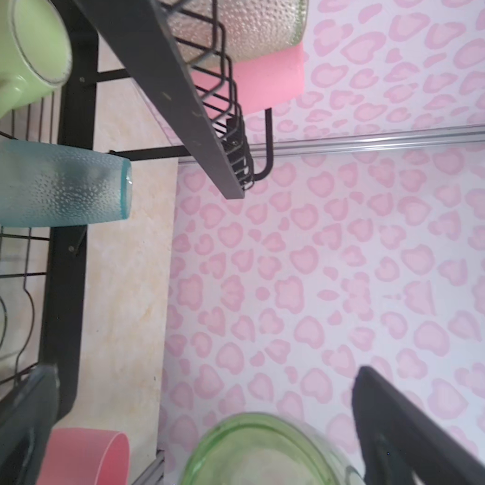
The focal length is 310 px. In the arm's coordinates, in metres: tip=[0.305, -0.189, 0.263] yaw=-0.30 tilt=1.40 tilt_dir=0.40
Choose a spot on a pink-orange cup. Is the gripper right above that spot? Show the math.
Pink-orange cup: at (87, 455)
Where the gripper would land: left of the picture
Offset right in the picture ≈ 0.226 m
Offset up in the picture ≈ -0.130 m
Picture right, in the arm's axes = (cos(yaw), sin(yaw)) = (cos(-0.30), sin(-0.30)) = (0.955, -0.296)
Picture up, in the arm's axes = (-sin(yaw), cos(yaw)) = (0.296, 0.955)
Move = offset right × picture right + offset up × picture up = 0.226 × (0.955, -0.296) + (-0.130) × (0.296, 0.955) = (0.177, -0.191) m
New position = tip + move = (0.305, -0.189) + (0.177, -0.191) = (0.482, -0.380) m
Length of the move = √(0.177² + (-0.191)²) = 0.260 m
Lined up (within 0.02 m)? 0.260 ≥ 0.02, so no
